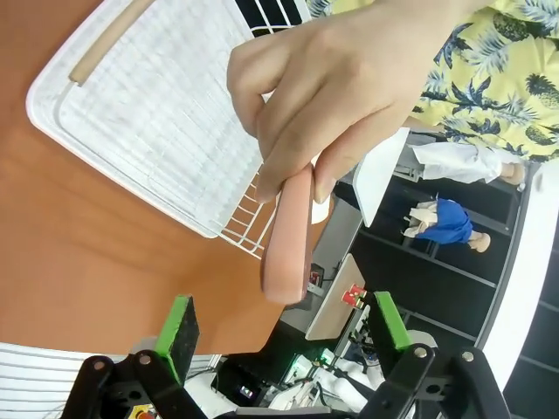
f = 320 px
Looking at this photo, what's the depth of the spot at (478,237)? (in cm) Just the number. 227.9
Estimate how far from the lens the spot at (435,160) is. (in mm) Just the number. 1736
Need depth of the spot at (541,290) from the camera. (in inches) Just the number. 134.7
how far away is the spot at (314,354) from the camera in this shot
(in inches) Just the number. 83.5
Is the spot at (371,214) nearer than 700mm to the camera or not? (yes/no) no
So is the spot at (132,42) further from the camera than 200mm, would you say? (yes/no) yes
